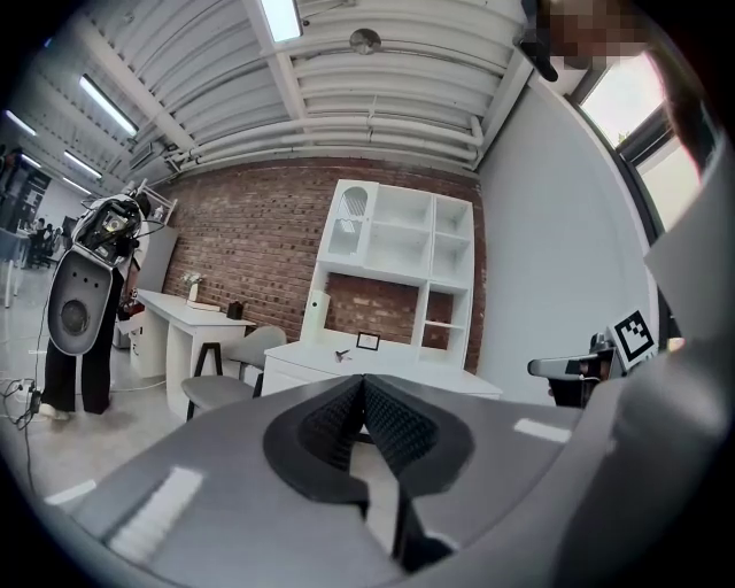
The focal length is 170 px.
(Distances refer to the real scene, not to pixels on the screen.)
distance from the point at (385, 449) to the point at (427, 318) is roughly 50.2 inches
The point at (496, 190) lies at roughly 48.5 inches from the camera.
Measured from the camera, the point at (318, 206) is 58.4 inches away.
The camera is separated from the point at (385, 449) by 3.1 inches.
